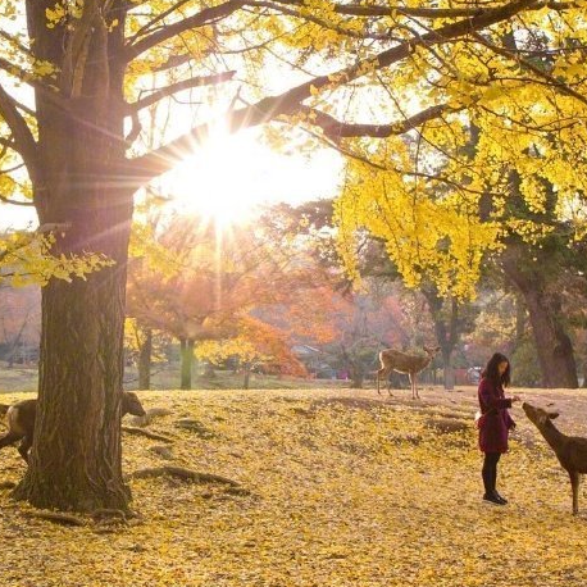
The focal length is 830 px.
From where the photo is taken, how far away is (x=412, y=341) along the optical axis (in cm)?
5222

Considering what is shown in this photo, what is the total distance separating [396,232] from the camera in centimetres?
951

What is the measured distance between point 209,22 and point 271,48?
3.89 ft

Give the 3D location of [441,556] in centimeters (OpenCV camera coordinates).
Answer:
(119, 212, 673)

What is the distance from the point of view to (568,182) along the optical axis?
29.3 feet

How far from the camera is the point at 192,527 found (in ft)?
24.2

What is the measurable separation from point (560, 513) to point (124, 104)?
6.38 meters

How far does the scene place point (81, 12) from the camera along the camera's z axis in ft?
21.1

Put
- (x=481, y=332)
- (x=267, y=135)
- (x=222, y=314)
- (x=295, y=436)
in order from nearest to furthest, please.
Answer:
(x=267, y=135), (x=295, y=436), (x=222, y=314), (x=481, y=332)

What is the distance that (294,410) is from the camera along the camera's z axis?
46.5 ft

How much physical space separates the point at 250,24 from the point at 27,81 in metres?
2.95

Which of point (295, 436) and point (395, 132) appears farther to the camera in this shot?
point (295, 436)

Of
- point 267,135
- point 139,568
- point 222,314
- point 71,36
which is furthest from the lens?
point 222,314

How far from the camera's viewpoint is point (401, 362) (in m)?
16.5

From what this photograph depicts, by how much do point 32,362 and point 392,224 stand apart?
44666 millimetres

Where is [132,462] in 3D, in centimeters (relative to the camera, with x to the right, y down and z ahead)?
(-188, 196, 958)

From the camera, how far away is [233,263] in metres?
23.3

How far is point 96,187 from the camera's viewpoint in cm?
754

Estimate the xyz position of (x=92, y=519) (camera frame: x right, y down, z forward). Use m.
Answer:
(-1.76, 1.98, 7.19)

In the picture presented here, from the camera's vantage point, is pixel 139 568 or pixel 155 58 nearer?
pixel 139 568

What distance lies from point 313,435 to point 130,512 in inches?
226

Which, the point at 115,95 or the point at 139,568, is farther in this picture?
the point at 115,95

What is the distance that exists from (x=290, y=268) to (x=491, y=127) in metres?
15.7
